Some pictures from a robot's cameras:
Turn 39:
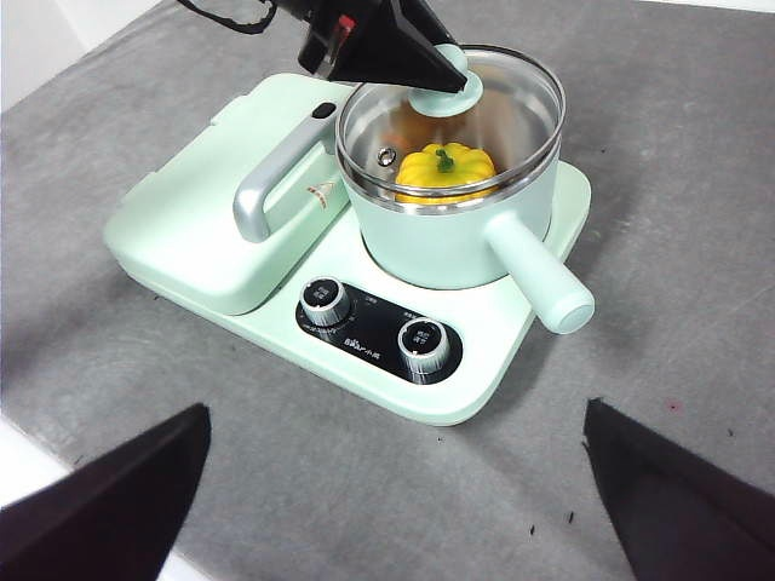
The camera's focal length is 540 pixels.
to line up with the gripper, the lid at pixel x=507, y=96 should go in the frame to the left.
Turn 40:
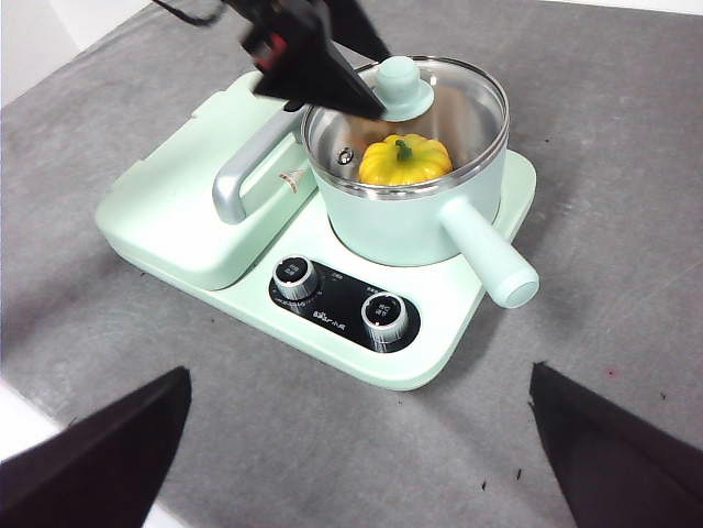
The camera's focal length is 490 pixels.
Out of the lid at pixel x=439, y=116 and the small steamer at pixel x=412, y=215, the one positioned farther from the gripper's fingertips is the lid.
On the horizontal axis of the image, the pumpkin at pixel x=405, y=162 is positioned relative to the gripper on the right.
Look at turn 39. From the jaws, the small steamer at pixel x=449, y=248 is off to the right as seen in the photo.
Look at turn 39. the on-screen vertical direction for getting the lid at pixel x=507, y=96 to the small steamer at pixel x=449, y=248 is down
